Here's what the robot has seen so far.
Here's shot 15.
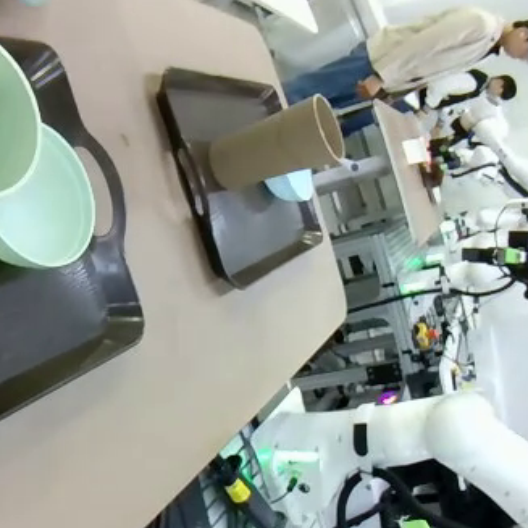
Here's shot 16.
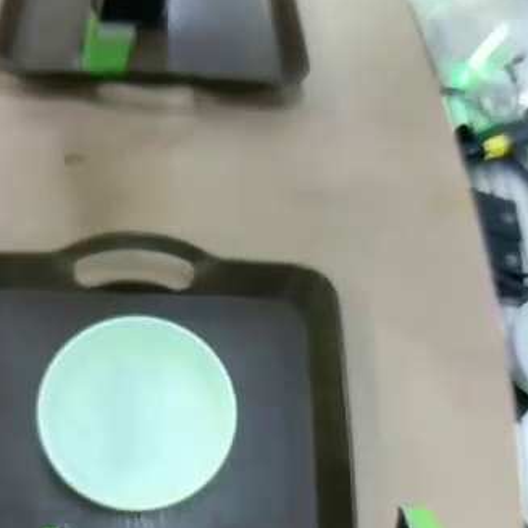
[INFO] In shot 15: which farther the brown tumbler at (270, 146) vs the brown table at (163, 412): The brown tumbler.
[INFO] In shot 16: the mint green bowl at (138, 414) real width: 11.4 cm.
